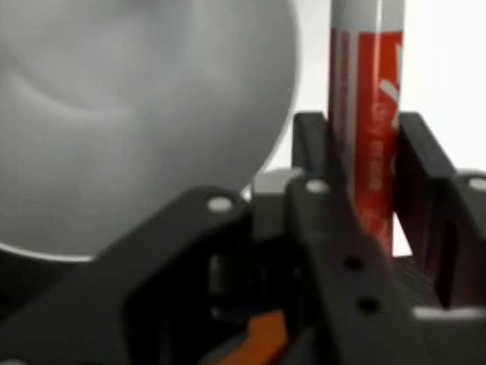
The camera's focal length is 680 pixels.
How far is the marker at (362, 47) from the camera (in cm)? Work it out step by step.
Real span ~ 1.5 cm
Opposite edges: (330, 45), (401, 50)
Span in the image = sqrt((401 - 330)**2 + (50 - 45)**2) = 71 px
Depth = focal length * real span / span in the image = 680 * 1.5 / 71 = 14.4 cm
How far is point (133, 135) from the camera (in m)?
0.335
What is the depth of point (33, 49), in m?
0.321
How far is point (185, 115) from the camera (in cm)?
32.8
